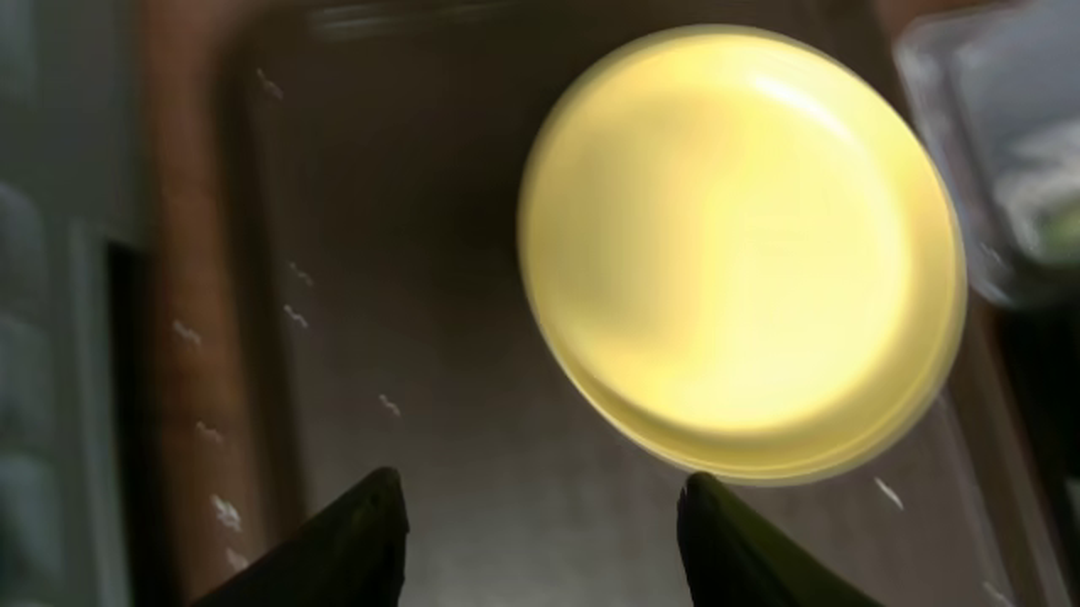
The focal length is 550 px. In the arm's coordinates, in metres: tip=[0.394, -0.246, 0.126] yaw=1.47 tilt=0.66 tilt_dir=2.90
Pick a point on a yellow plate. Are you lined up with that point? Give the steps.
Yellow plate: pixel (745, 255)
Spot straight below the gripper: (507, 449)
Offset right in the picture ~ 0.103 m
Offset up in the picture ~ 0.084 m
Picture right, in the arm's axes = (cos(yaw), sin(yaw)) = (cos(1.47), sin(1.47)) = (0.101, 0.995)
Picture up, in the arm's axes = (-sin(yaw), cos(yaw)) = (-0.995, 0.101)
Move = offset right * picture right + offset up * picture up = 0.103 * (0.101, 0.995) + 0.084 * (-0.995, 0.101) = (-0.073, 0.111) m
New position = tip + move = (0.394, -0.246) + (-0.073, 0.111) = (0.321, -0.135) m
Length of the move = sqrt((-0.073)**2 + 0.111**2) = 0.133 m
Lined up (within 0.02 m)? 0.133 >= 0.02, so no
